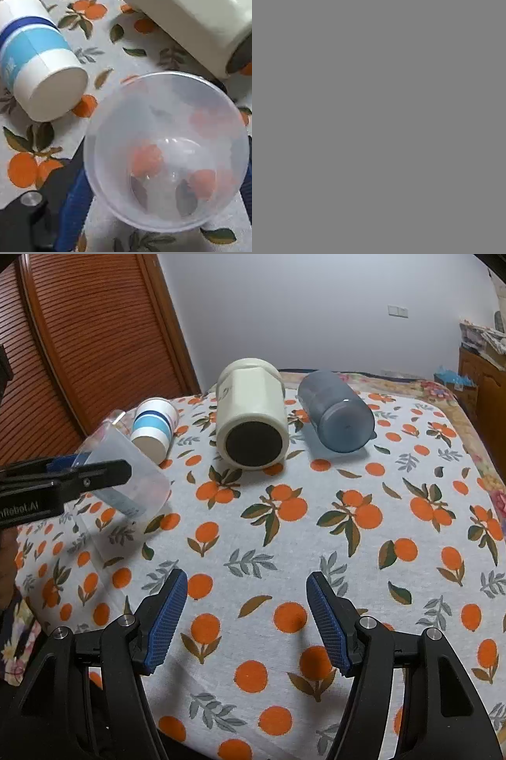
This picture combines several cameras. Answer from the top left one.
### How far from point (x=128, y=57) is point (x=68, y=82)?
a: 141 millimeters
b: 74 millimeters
b: 74 millimeters

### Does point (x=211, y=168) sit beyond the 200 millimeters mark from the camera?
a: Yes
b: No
b: No

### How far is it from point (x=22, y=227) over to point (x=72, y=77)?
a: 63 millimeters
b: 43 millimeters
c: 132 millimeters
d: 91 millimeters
c: 132 millimeters

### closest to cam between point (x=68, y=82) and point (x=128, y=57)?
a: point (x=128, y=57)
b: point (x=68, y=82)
b: point (x=68, y=82)

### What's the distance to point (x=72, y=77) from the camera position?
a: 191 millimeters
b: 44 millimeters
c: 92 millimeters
a: 191 millimeters

